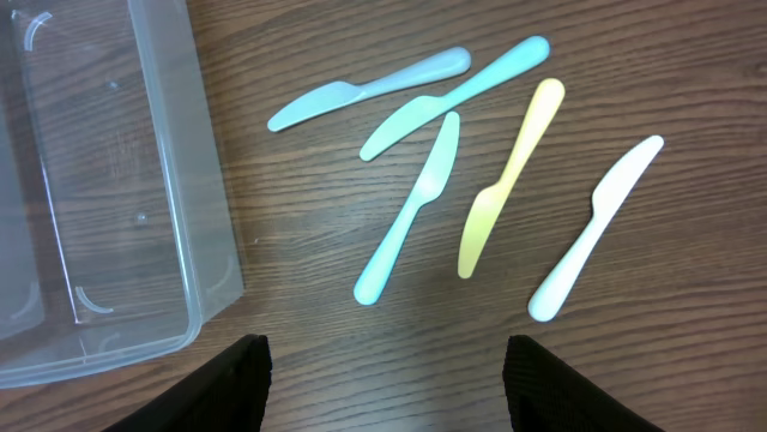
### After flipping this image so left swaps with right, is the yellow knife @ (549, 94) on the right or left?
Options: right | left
left

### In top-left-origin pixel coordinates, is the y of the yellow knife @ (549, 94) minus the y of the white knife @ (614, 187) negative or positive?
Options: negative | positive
negative

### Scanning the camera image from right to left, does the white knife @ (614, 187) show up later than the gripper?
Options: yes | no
no

